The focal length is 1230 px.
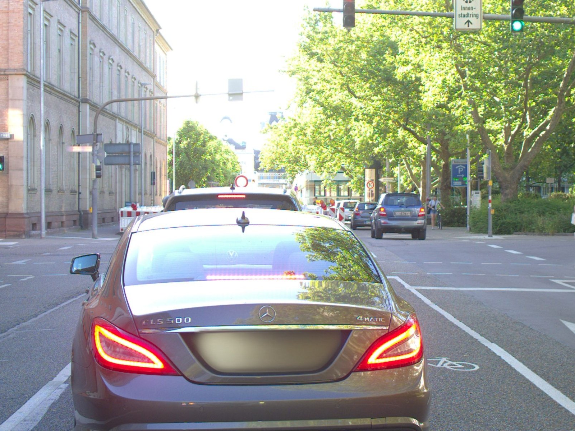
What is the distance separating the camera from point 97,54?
5671 centimetres

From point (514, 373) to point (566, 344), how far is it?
275cm

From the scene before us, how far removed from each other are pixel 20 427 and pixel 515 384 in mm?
4216

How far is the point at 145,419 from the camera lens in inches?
221

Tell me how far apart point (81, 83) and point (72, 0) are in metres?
3.89

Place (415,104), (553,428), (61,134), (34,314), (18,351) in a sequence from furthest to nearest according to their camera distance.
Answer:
(415,104) → (61,134) → (34,314) → (18,351) → (553,428)

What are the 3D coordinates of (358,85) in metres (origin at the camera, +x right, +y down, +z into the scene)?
(4.17, -7.57, 72.29)

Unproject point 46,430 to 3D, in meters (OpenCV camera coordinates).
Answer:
(-1.61, 1.42, 8.20)

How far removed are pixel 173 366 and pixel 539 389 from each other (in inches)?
201

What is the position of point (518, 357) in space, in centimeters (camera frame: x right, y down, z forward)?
(222, 136, 1185)

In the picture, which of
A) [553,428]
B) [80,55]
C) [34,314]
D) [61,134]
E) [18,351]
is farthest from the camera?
[80,55]

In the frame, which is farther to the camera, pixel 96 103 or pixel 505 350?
pixel 96 103

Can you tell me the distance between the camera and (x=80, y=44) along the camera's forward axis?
5389 cm

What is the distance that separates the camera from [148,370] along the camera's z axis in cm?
572

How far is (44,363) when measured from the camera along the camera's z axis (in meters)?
11.4

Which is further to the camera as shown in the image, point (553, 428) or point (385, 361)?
point (553, 428)

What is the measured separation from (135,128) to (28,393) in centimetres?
6080

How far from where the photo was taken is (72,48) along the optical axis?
52.7 metres

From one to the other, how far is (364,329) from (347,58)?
65593mm

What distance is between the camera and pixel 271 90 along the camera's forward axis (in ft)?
157

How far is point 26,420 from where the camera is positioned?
8.55 metres

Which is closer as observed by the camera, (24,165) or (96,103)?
(24,165)

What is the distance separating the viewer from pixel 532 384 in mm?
10106
